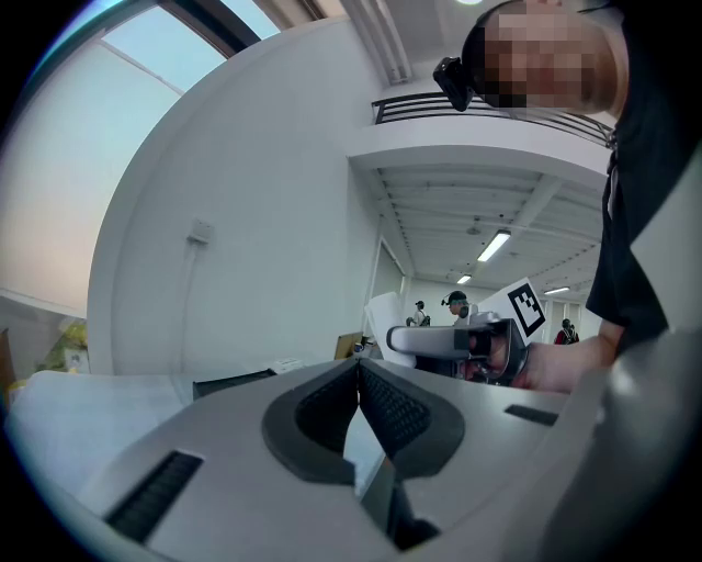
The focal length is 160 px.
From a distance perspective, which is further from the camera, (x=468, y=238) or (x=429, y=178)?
(x=468, y=238)

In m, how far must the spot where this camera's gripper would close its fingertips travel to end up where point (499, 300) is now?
0.163

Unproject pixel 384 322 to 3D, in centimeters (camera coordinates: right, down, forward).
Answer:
(3.3, 4.6, 17.1)

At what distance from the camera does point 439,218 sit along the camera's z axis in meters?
2.433

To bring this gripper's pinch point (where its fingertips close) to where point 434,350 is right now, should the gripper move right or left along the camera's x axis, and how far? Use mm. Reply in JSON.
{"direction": "right", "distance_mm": 69}

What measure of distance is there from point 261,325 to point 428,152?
5.840 ft

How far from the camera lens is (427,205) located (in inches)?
86.32

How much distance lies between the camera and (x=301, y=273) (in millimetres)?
1094

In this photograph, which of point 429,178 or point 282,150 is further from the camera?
point 429,178

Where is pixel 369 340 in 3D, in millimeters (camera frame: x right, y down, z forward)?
(224, 862, 2209)

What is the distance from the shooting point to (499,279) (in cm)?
410.2

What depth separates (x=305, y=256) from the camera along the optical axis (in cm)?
110.9

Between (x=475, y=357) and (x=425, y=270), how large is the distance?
5374 millimetres

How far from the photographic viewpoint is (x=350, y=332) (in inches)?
78.10

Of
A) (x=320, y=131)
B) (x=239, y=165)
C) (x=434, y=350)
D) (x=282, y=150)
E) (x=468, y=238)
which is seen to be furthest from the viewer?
(x=468, y=238)

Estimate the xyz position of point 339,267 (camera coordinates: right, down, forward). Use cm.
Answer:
(-12.7, -10.8, 154.7)

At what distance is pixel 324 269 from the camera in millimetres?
1330

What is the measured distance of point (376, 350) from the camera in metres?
2.017

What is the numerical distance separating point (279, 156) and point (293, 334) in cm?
112.6

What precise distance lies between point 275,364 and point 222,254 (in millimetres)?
521

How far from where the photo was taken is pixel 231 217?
24.51 inches

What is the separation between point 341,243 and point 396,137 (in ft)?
3.644

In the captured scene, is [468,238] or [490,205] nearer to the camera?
[490,205]

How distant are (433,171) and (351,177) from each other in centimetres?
95.0

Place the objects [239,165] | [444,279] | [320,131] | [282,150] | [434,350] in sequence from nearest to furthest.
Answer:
[434,350] < [239,165] < [282,150] < [320,131] < [444,279]

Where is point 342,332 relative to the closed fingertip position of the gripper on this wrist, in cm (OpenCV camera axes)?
(-12.2, 54.2, 168.5)

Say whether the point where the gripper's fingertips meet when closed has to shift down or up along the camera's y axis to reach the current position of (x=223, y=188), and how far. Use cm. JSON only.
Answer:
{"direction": "up", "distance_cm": 44.4}
